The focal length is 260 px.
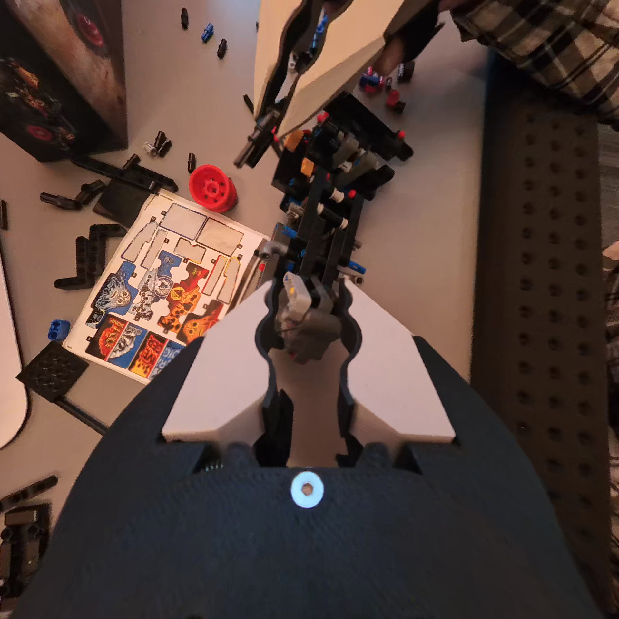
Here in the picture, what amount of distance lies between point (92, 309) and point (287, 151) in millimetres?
184

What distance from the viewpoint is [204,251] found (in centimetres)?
21.0

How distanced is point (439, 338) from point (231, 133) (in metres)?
0.251

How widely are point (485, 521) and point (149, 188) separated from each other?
0.870ft

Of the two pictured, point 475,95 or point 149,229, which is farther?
point 475,95

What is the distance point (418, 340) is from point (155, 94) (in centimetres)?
29.9

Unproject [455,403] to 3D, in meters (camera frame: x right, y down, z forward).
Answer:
(0.039, 0.025, 0.070)

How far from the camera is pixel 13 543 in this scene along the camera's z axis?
0.167 metres

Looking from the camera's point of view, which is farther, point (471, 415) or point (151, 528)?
point (471, 415)

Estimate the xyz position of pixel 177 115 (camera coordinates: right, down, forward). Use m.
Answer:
(-0.115, -0.169, 0.227)

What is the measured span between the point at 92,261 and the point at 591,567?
0.412 m

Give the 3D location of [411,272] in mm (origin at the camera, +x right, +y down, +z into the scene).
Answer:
(86, -31, 220)

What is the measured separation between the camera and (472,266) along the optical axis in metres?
0.225

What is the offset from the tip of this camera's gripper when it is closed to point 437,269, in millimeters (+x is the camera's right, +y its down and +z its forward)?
(109, -19, 70)

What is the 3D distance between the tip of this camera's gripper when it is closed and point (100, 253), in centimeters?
17.2

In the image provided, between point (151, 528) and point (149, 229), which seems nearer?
point (151, 528)

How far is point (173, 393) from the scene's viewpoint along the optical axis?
7.2 centimetres

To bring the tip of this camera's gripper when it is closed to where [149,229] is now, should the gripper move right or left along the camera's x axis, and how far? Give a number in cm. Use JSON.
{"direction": "left", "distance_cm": 12.9}

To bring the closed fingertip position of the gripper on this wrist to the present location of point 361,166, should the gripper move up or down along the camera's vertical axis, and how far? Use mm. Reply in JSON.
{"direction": "up", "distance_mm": 71}

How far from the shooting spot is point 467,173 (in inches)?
9.33

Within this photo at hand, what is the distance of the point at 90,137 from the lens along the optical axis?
7.93 inches

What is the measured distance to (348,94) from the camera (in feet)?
0.522

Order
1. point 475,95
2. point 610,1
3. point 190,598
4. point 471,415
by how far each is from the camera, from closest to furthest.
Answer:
point 190,598, point 471,415, point 610,1, point 475,95

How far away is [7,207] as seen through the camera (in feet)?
0.677

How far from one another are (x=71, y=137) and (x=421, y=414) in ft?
0.963

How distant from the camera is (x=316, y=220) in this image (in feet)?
0.485

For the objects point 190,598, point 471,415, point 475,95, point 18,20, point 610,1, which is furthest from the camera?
point 475,95
